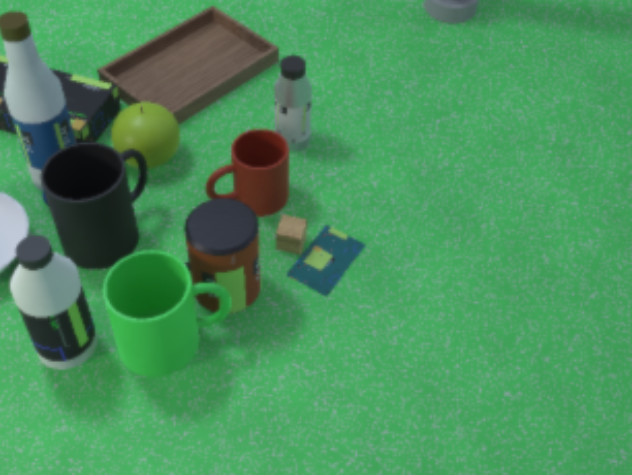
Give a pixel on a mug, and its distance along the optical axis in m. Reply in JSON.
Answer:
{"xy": [149, 296], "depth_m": 0.890}

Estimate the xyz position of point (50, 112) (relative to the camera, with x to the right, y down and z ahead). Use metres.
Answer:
(-0.289, -0.136, 0.922)

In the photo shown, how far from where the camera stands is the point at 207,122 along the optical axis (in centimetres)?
109.4

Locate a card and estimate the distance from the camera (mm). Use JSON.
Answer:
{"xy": [325, 261], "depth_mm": 958}

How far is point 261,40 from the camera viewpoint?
3.821 feet

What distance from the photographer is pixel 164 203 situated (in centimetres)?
100.7

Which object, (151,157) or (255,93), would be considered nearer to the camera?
(151,157)

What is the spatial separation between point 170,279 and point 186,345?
69 mm

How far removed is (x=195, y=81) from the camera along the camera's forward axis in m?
1.14

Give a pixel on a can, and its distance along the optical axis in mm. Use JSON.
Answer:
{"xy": [224, 252], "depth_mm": 828}

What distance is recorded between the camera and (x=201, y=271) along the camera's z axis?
2.815 ft

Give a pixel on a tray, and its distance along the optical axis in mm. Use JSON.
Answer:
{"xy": [191, 65], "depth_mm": 1160}

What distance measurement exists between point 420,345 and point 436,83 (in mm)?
420

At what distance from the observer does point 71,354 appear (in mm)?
851

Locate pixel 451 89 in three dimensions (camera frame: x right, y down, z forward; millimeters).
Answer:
(185, -202, 1146)

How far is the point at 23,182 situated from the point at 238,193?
26.4 cm

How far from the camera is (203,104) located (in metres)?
1.10

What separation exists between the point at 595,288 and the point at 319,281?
30.8cm

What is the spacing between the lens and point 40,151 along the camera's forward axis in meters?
0.96
